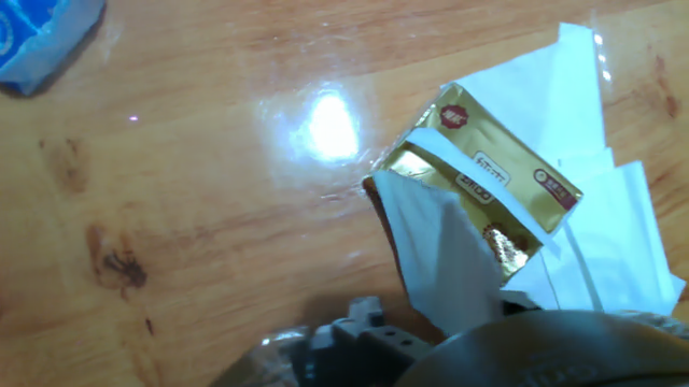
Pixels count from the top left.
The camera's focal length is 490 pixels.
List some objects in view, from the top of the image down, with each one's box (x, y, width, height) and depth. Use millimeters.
1. blue plastic package: [0, 0, 106, 95], 326 mm
2. white paper: [455, 24, 150, 142], 383 mm
3. gold foil packet: [364, 84, 217, 197], 324 mm
4. white paper: [558, 147, 57, 38], 378 mm
5. white paper: [570, 161, 105, 153], 374 mm
6. white paper: [538, 227, 66, 85], 370 mm
7. white paper: [503, 254, 58, 56], 370 mm

